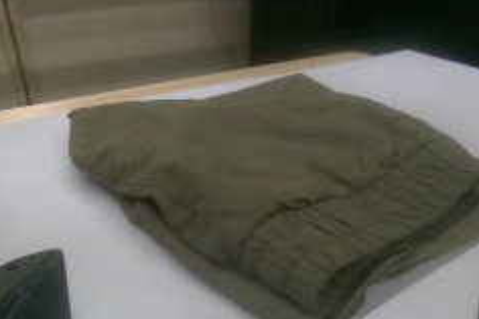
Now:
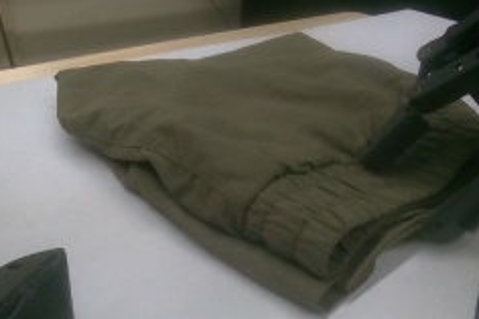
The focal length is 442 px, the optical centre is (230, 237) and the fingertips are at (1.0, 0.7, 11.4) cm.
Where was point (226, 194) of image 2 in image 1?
[223, 231]
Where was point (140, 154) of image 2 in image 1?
[145, 191]
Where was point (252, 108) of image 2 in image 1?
[252, 148]
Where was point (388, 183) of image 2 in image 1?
[381, 218]
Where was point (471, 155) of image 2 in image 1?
[465, 191]
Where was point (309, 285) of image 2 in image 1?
[300, 318]
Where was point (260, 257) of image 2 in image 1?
[255, 289]
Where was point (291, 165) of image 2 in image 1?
[286, 202]
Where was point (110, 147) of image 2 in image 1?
[117, 183]
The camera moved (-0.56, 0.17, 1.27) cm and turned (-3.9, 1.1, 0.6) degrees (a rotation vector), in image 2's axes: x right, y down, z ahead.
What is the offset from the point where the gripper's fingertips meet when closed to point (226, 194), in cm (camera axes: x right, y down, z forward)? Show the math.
Match in image 1: (223, 231)
Lens distortion: small, but the shift is too small to rely on once the turn is undone
Estimated depth: about 21.2 cm
Right of the camera = (x - centre x) * depth / focal length = (226 - 230) * 21.2 / 442 = -0.2 cm
Down from the camera = (y - centre y) * depth / focal length = (194 - 237) * 21.2 / 442 = -2.1 cm
From the fingertips = (right, down, depth) - fingertips = (-0.2, -2.1, 21.2) - (1.0, 0.7, 11.4) = (-1.2, -2.8, 9.8) cm
Is that point where the fingertips would close? no
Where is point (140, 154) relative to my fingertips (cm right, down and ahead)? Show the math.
Match in image 1: (145, 191)
Lens distortion: small
Corrected for the turn = (145, 191) rotated by (3.9, -1.1, -0.6) degrees = (135, 161)
Parallax in y = 161 - 154 = 7 px, too small to triangulate
Estimated depth: about 24.7 cm
Right of the camera = (x - centre x) * depth / focal length = (140 - 230) * 24.7 / 442 = -5.0 cm
Down from the camera = (y - centre y) * depth / focal length = (154 - 237) * 24.7 / 442 = -4.6 cm
From the fingertips = (right, down, depth) - fingertips = (-5.0, -4.6, 24.7) - (1.0, 0.7, 11.4) = (-6.0, -5.3, 13.3) cm
Is that point where the fingertips would close? no
